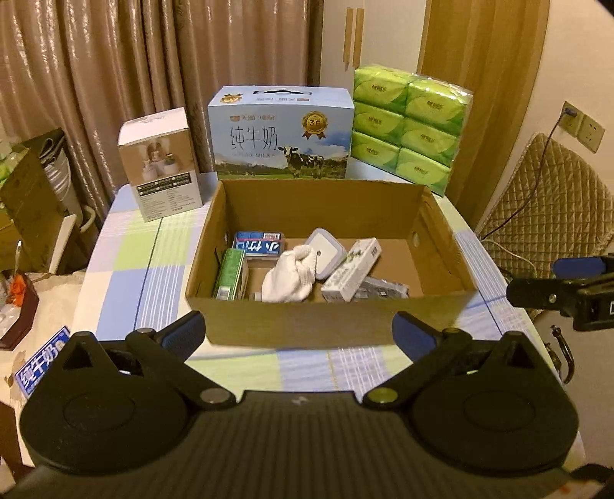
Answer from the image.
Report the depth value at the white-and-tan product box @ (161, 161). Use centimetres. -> 45.7 cm.
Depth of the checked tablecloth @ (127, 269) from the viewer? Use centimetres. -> 44.8 cm.
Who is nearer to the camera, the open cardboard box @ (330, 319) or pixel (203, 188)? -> The open cardboard box @ (330, 319).
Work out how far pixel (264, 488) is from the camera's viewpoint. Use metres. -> 0.035 m.
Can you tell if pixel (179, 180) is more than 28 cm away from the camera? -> Yes.
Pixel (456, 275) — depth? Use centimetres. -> 33.6 cm.
